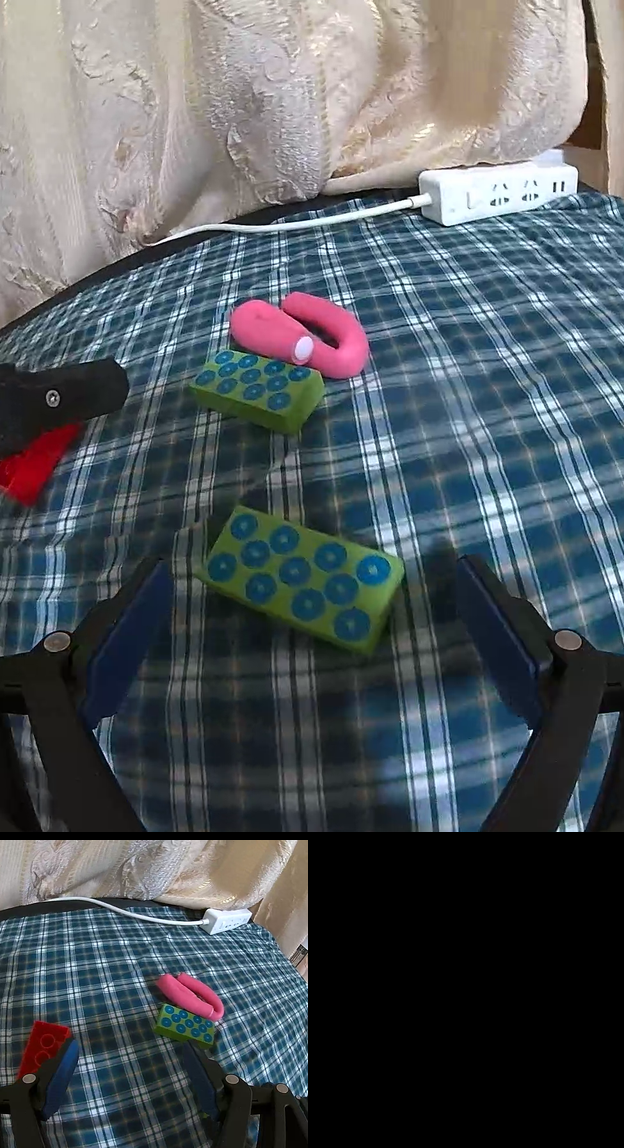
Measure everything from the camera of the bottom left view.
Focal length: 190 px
(1) What's the depth of the red brick at (x=43, y=1047) in this frame?
a) 3.0 inches b) 4.9 inches c) 1.8 inches d) 1.1 inches
Solution: b)
(2) Find the depth of the pink curved toy at (x=190, y=995).
a) 7.8 inches b) 4.6 inches
Solution: a)
(3) What's the camera's distance to the white power strip at (x=226, y=923)?
a) 7.6 inches b) 13.7 inches c) 44.1 inches d) 24.6 inches
Solution: b)
